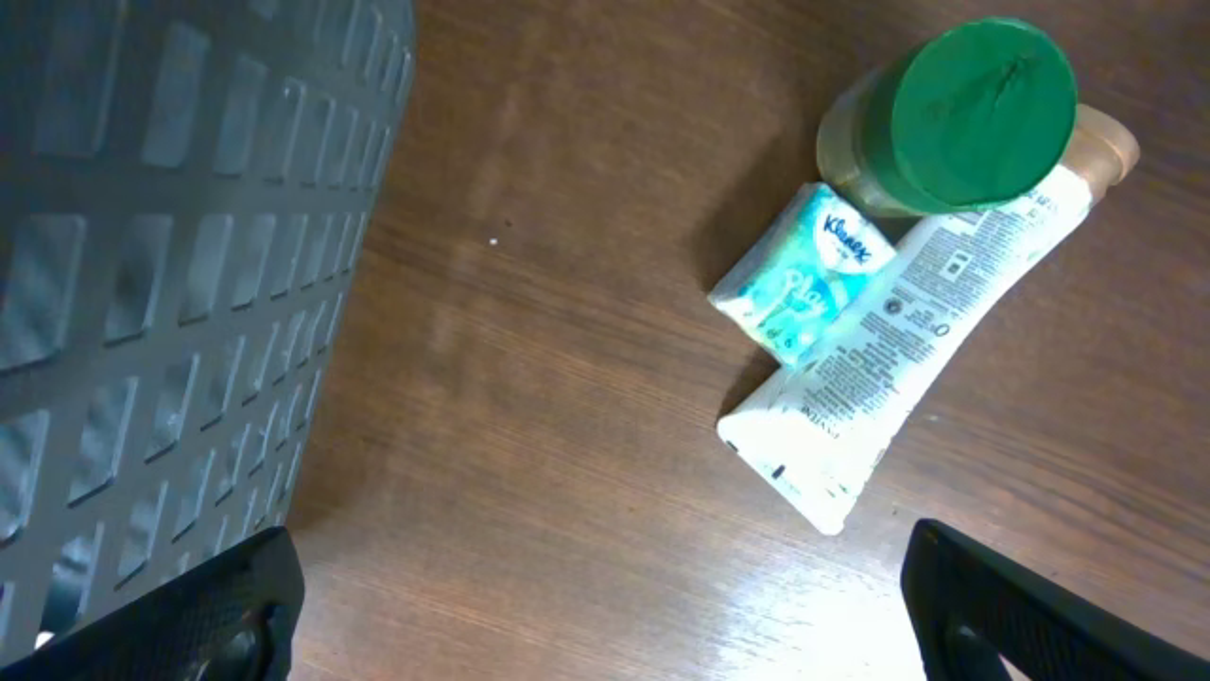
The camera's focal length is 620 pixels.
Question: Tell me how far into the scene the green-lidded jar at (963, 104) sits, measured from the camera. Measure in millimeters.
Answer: Somewhere near 216 mm.

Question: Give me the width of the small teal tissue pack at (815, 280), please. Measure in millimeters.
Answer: About 49 mm.

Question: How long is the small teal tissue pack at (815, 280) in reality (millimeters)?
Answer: I'd put the small teal tissue pack at (815, 280) at 74 mm.

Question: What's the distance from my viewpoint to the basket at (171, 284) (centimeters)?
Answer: 13.1 cm.

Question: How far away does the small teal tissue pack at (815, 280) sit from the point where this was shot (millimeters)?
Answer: 278 mm or so.

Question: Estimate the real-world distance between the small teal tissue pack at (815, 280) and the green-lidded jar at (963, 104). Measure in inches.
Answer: Just about 3.5 in.

